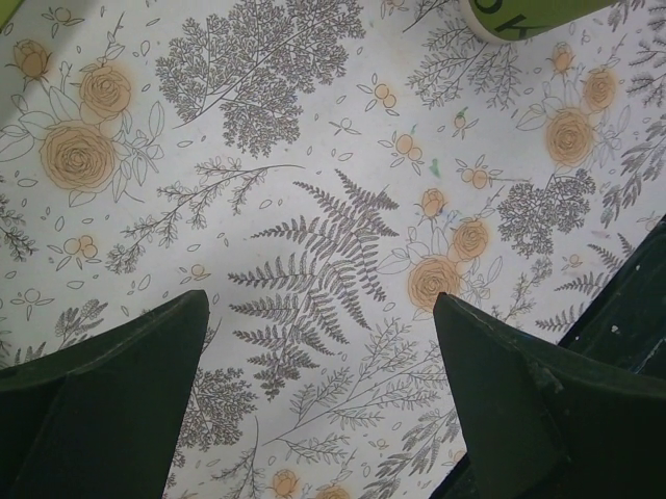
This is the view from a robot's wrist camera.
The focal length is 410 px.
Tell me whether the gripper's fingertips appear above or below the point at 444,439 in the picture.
above
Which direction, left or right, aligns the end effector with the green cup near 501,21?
right
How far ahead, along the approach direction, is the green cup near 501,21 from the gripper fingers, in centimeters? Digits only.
18.1
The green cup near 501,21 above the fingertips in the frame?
yes
